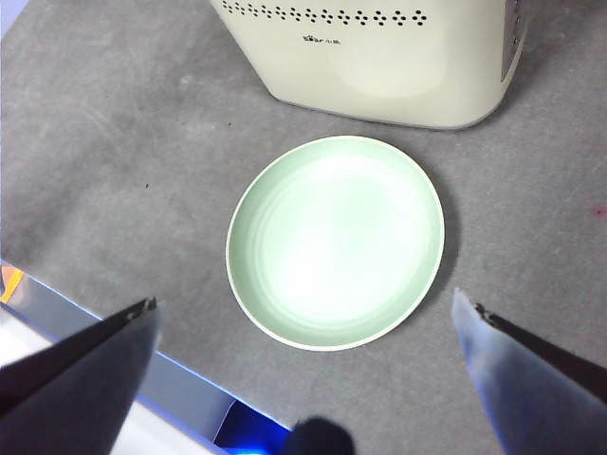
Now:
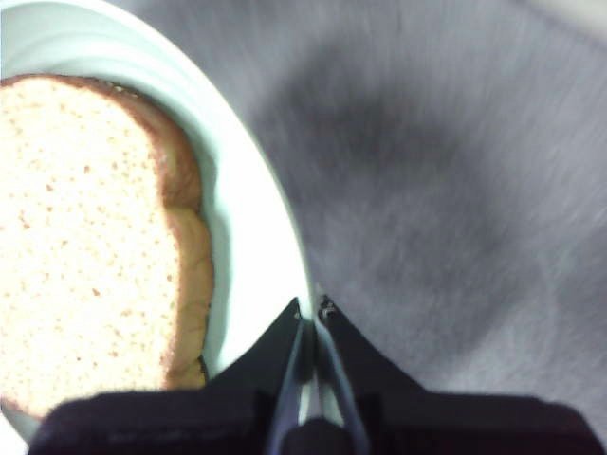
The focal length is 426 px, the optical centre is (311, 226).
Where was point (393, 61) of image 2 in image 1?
[227, 142]
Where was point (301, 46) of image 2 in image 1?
[179, 146]
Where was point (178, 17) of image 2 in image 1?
[107, 147]
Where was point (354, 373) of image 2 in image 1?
on the gripper
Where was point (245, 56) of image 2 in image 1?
[149, 158]
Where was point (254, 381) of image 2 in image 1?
on the gripper
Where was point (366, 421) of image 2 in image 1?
on the gripper
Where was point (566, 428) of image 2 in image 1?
on the gripper
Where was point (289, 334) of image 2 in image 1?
on the gripper
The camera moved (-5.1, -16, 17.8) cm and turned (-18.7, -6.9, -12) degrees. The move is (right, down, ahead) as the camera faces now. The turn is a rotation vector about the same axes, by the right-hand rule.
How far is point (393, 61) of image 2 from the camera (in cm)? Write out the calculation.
In image 1: (227, 142)
Lens distortion: small
Without the rotation = (227, 142) rotated by (18.7, 6.9, 12) degrees = (309, -28)
Parallax in y = -28 - 61 = -89 px
Pixels from centre = -28 - 226 = -254 px
Depth = (focal length × move down - pixels from centre × move ahead) / parallax = (426 × (-16) - (-254) × 17.8) / (-89) = (-6816 - (-4521.2)) / (-89) = -2294.8 / (-89) = 25.8 cm
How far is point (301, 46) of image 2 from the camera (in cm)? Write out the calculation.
In image 1: (179, 146)
Lens distortion: small
Without the rotation = (179, 146) rotated by (18.7, 6.9, 12) degrees = (257, -32)
Parallax in y = -32 - 46 = -78 px
Pixels from centre = -32 - 226 = -258 px
Depth = (focal length × move down - pixels from centre × move ahead) / parallax = (426 × (-16) - (-258) × 17.8) / (-78) = (-6816 - (-4592.4)) / (-78) = -2223.6 / (-78) = 28.5 cm
